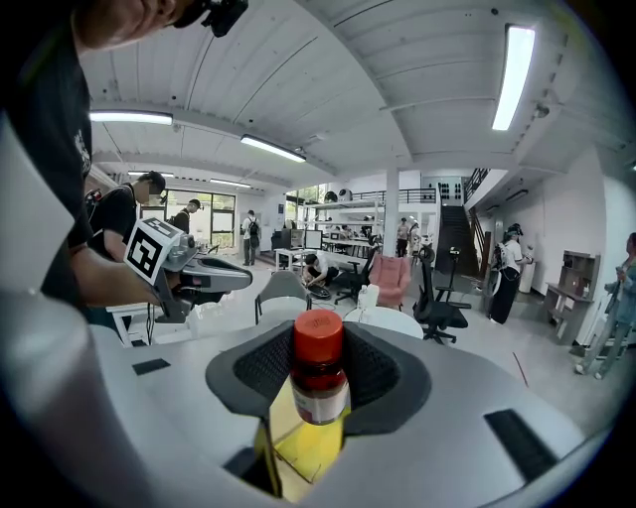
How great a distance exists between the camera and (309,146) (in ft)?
8.708

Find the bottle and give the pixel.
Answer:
(320, 382)

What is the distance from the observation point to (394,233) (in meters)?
2.861

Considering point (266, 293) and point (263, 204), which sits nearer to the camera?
point (266, 293)

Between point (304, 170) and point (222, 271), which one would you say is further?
point (304, 170)

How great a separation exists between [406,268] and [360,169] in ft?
8.135

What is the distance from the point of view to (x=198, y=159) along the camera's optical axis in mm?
2770

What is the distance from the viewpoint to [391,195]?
2.835 m

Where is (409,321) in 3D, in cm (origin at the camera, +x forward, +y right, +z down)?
(87.1, 62.0, 50.1)

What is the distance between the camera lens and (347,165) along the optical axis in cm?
342.4

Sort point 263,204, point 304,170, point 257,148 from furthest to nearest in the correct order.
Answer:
1. point 263,204
2. point 304,170
3. point 257,148

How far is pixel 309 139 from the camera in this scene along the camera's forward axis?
239.6cm

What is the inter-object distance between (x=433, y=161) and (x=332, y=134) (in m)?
1.969

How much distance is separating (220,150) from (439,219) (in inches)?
234.99

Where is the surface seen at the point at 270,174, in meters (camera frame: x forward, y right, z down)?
(4.166, -1.457, -2.262)

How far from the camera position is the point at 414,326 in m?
0.813

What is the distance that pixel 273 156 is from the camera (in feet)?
9.867

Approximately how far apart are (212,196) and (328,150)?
4325mm
